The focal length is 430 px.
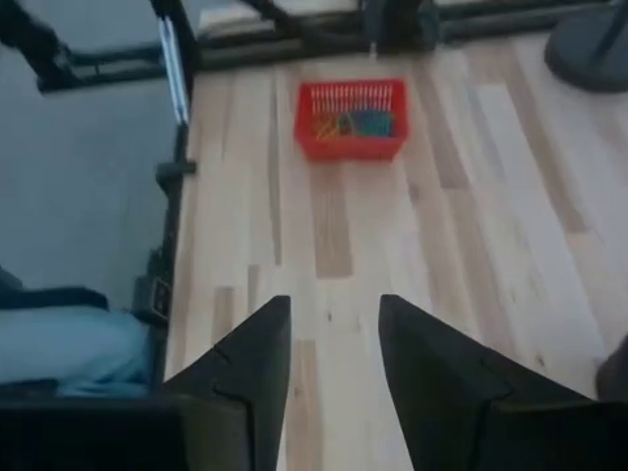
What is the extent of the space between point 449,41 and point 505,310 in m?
0.467

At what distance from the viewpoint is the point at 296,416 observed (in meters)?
0.457

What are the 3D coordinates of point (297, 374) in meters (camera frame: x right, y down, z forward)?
(-0.019, 0.157, 0.478)

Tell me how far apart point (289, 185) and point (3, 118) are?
2.015 metres

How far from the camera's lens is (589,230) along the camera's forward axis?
538 mm

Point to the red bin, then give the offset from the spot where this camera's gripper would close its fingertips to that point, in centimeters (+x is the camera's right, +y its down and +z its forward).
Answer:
(352, 148), offset (4.6, -13.9, 47.9)

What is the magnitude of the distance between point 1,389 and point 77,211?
49.11 inches

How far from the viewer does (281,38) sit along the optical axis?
0.731 m

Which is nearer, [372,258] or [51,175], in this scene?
[372,258]

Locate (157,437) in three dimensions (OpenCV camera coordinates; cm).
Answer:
(-1.3, 1.7, 3.5)

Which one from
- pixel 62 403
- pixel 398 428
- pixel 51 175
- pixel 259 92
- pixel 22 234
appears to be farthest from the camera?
pixel 51 175

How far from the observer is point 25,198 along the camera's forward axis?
1682 mm

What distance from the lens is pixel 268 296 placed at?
0.525m

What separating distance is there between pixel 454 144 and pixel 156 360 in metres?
0.494

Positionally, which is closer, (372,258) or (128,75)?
(372,258)

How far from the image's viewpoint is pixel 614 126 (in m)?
0.612

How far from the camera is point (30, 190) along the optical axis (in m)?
1.703

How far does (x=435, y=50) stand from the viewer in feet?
2.334
